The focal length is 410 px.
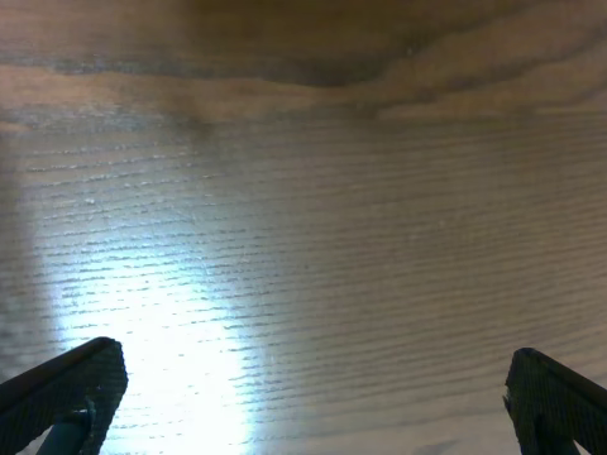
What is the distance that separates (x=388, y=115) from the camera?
0.18 meters

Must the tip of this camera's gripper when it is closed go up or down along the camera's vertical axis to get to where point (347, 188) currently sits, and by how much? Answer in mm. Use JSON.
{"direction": "up", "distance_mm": 52}

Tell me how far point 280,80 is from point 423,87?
0.06m

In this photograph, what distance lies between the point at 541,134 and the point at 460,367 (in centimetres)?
12.6

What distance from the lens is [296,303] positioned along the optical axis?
19.3 centimetres

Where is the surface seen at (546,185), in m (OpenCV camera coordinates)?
(0.120, -0.021, 0.199)

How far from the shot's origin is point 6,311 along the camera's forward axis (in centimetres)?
17.2

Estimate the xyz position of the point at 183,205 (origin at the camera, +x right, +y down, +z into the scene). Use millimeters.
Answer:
(-50, -9, 173)

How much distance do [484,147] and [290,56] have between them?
0.10 meters

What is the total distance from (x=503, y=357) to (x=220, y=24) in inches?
8.52

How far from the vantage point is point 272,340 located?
196mm

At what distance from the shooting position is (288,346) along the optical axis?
0.651ft

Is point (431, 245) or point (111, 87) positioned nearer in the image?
point (111, 87)

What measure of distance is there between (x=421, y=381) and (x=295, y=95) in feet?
0.52

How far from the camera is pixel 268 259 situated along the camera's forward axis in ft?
0.61

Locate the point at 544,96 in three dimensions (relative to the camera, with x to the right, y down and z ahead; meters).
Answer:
(0.112, -0.061, 0.187)

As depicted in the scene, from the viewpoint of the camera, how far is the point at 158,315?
184 millimetres

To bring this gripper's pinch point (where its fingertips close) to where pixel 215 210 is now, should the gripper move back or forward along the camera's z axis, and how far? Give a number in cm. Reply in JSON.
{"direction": "forward", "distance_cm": 8.1}

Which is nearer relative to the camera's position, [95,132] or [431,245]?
[95,132]

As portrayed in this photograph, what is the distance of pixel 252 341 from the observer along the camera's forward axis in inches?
7.67

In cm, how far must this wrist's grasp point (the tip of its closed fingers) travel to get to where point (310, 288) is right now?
9.8

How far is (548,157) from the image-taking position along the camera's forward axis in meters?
0.20

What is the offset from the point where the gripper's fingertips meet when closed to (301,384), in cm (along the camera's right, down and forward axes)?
(-0.3, 4.4, 11.0)

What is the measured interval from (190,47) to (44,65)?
53 mm

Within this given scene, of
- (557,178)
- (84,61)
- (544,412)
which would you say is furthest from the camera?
(557,178)

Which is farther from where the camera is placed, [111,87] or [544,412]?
[111,87]

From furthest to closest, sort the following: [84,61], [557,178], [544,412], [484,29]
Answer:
[557,178]
[484,29]
[84,61]
[544,412]
